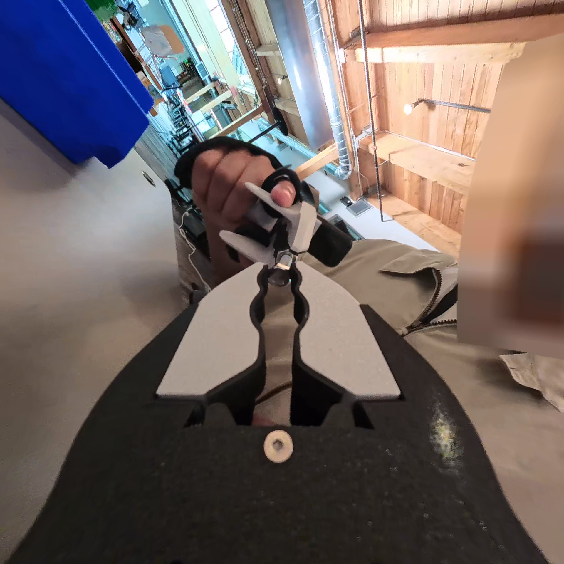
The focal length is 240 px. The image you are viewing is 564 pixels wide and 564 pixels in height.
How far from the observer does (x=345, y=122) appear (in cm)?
365.2

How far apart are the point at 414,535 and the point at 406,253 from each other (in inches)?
16.58

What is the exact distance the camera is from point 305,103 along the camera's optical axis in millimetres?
3796

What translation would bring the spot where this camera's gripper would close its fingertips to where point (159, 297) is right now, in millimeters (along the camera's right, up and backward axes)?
(-138, -27, -127)

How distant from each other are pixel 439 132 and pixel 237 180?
3866mm

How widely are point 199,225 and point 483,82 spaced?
11.794ft

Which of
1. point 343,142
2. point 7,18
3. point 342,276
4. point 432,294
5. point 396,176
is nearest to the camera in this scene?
point 7,18

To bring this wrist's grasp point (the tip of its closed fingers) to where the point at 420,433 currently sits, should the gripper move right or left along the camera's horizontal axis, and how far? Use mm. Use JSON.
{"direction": "right", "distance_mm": 33}

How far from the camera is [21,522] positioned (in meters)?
0.093

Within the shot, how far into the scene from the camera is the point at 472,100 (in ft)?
7.959

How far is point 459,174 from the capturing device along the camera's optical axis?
2.851 metres

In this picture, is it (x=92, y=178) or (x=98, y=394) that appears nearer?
(x=98, y=394)

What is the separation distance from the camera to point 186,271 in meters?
2.223

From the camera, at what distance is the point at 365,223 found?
4349mm

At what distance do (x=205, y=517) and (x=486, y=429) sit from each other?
0.291m

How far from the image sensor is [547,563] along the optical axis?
1.53 inches

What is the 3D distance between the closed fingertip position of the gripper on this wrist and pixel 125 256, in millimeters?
201

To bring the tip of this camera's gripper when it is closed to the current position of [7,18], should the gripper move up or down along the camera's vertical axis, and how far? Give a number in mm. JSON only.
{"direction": "up", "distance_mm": 209}

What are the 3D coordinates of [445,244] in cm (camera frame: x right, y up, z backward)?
(248.1, 56.3, -358.6)

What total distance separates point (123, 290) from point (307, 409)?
8.38 inches

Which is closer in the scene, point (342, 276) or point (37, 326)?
point (37, 326)

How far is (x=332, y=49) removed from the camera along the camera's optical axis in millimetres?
3129

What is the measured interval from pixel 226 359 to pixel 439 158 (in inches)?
156.75

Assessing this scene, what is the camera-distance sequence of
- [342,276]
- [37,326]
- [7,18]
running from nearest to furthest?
[37,326] → [7,18] → [342,276]

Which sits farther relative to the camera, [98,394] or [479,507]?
[98,394]

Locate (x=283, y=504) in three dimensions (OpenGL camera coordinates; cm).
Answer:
(0.0, -3.9, -4.2)

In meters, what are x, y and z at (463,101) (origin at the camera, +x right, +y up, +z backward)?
(1.924, 1.915, -2.506)
